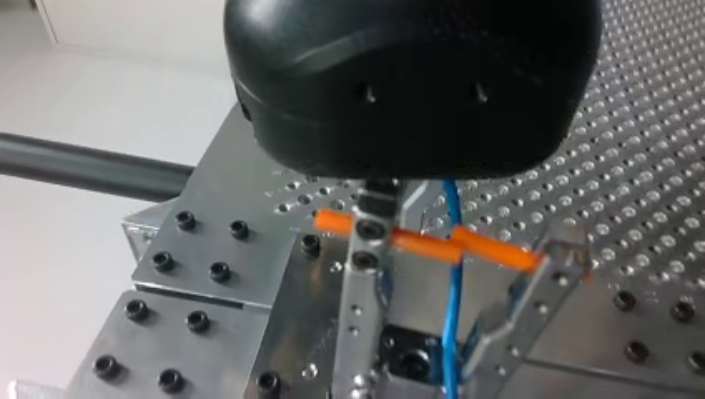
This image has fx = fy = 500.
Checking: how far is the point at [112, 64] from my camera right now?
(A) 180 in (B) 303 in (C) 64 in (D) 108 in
(C)
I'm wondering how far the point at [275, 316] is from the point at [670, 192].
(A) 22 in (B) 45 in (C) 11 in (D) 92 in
(C)
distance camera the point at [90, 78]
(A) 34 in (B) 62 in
(B)
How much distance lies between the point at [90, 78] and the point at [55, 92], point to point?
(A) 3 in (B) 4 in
(B)
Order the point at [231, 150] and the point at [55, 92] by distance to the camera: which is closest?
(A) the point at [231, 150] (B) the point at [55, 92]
(A)
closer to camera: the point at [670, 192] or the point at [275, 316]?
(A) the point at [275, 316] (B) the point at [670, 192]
(A)
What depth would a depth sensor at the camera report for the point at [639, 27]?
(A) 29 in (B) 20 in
(B)
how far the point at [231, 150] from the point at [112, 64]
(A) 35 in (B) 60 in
(B)
